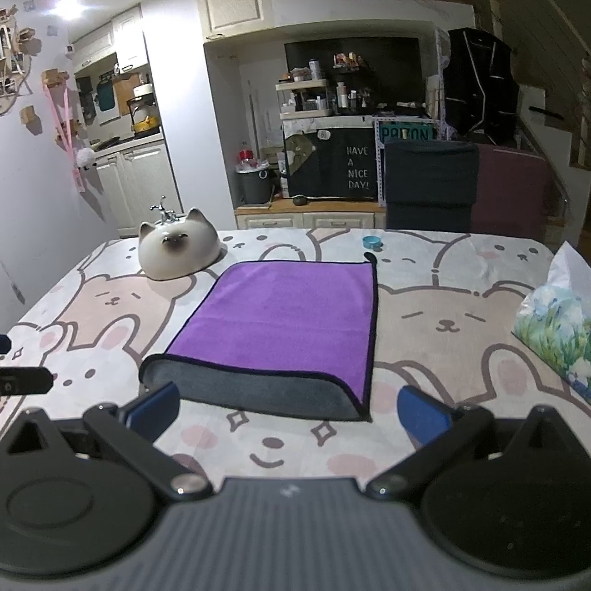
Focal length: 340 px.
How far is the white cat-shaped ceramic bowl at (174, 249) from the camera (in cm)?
69.7
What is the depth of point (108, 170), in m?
2.367
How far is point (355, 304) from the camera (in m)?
0.521
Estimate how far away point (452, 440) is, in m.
0.069
